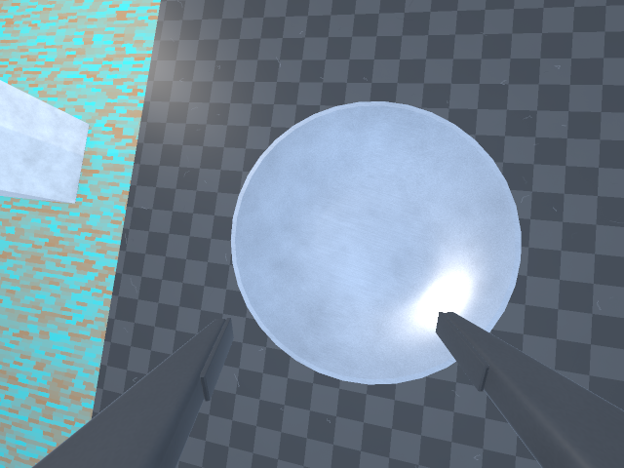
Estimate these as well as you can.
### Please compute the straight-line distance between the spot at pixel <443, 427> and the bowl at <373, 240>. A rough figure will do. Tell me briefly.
Roughly 144 millimeters.

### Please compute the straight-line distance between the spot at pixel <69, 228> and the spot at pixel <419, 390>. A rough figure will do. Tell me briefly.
Roughly 1773 millimeters.

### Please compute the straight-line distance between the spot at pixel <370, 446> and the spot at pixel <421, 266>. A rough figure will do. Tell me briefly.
Roughly 140 millimeters.

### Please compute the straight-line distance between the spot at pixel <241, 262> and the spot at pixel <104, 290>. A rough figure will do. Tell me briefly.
Roughly 1491 millimeters.

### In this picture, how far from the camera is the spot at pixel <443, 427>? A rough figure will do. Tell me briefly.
I'd estimate 180 millimeters.

